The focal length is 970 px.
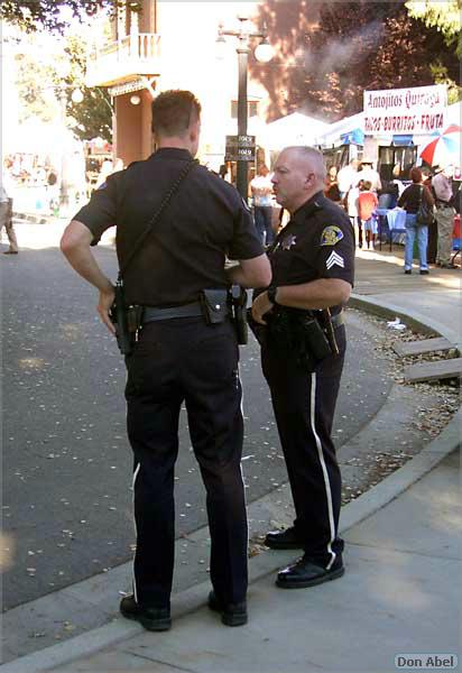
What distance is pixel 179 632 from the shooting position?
3621 mm

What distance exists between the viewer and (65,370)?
832 cm

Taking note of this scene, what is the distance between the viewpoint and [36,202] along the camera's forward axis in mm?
38875

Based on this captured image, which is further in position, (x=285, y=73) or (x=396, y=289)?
(x=285, y=73)

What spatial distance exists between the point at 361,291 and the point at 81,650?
10945mm

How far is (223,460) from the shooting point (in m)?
3.68

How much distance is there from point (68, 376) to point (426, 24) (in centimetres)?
2280

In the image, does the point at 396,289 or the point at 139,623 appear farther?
the point at 396,289

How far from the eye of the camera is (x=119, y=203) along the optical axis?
356cm

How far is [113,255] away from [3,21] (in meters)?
7.08

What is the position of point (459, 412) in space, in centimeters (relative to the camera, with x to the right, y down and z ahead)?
(162, 54, 691)

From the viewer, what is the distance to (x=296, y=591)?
398cm

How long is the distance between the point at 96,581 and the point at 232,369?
3.90 ft

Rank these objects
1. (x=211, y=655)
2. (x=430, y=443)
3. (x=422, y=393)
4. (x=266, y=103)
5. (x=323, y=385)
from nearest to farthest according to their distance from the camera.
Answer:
(x=211, y=655) → (x=323, y=385) → (x=430, y=443) → (x=422, y=393) → (x=266, y=103)

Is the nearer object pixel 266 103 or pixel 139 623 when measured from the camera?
pixel 139 623

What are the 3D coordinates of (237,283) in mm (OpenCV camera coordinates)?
(24, -204, 3713)

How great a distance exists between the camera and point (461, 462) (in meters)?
5.75

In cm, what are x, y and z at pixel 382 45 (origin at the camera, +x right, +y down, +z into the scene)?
(509, -974, 3250)

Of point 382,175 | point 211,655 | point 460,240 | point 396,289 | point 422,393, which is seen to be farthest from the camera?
point 382,175

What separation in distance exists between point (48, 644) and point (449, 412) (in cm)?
436

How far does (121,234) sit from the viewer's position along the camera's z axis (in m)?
3.62

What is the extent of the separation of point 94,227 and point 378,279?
1221 cm

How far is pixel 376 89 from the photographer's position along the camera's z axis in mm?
32781
